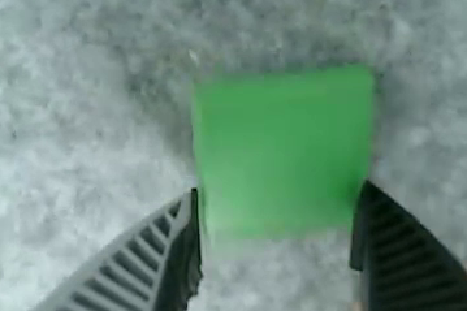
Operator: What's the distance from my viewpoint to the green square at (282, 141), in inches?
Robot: 5 inches
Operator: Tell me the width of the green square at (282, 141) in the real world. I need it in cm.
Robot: 4 centimetres
